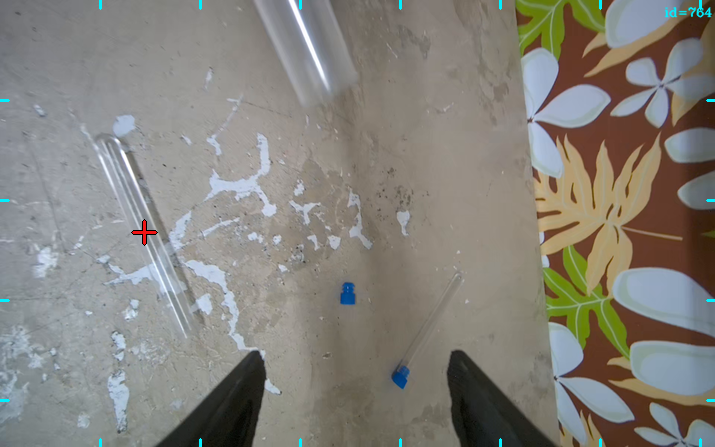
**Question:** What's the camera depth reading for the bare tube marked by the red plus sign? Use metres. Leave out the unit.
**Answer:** 0.191

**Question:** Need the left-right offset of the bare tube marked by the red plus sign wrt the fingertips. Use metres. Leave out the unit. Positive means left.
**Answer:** 0.163

